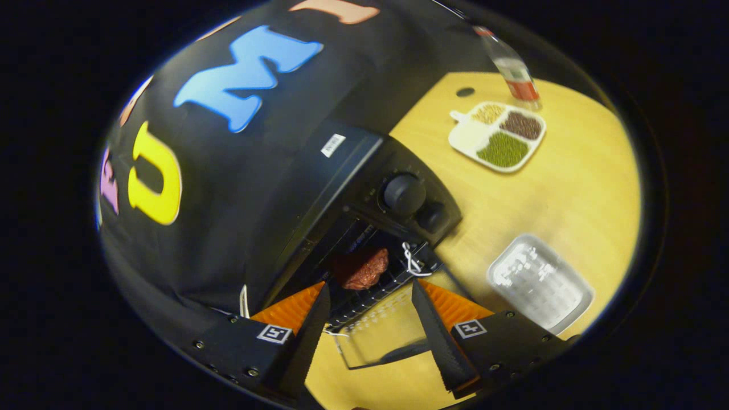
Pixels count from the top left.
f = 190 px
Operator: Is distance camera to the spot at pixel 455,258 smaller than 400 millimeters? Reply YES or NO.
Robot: YES
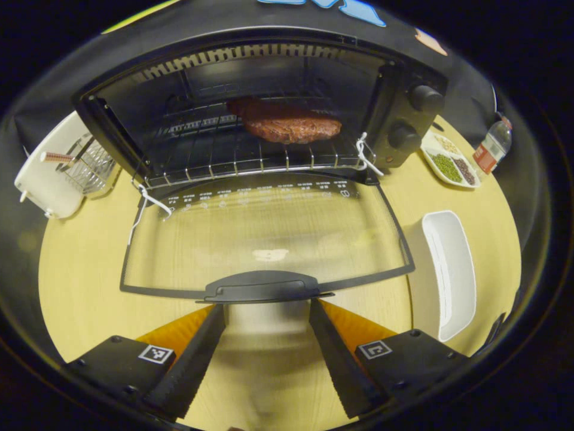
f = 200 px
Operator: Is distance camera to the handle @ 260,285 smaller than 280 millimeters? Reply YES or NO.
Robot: YES
